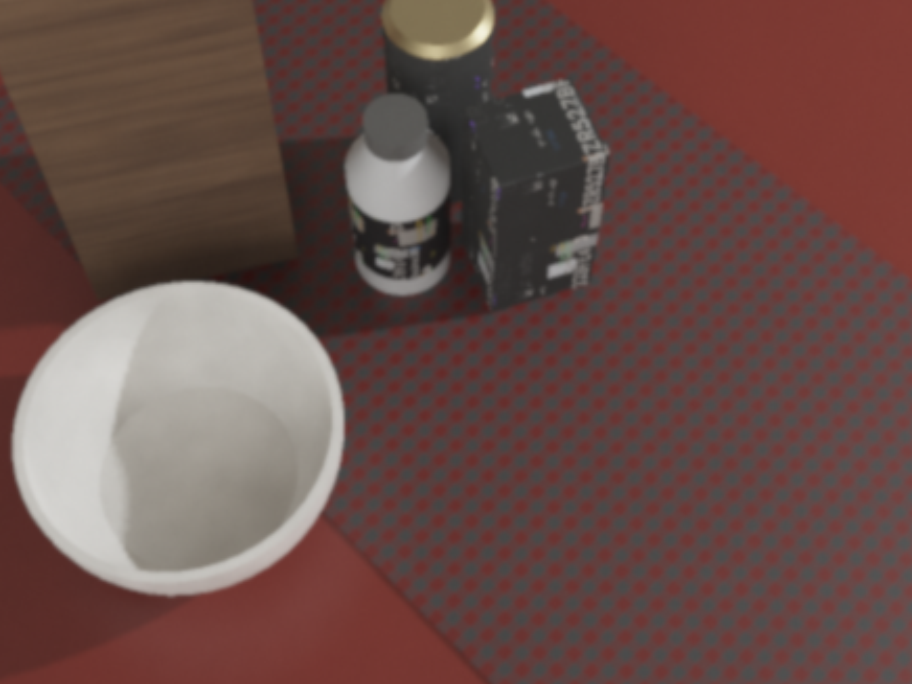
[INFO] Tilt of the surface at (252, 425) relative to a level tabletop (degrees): 0 degrees
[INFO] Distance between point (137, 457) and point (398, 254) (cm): 16.3 centimetres
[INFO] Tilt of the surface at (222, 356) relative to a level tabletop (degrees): 61 degrees
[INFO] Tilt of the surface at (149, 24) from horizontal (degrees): 90 degrees
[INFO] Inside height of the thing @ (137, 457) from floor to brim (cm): 6.0 centimetres
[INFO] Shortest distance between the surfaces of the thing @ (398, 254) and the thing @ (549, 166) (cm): 0.7 centimetres
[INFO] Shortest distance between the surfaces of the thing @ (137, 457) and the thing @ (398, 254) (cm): 6.2 centimetres
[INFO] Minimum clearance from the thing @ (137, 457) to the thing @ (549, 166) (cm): 9.7 centimetres
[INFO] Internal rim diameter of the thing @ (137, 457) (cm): 13.9 centimetres
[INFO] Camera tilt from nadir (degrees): 28 degrees
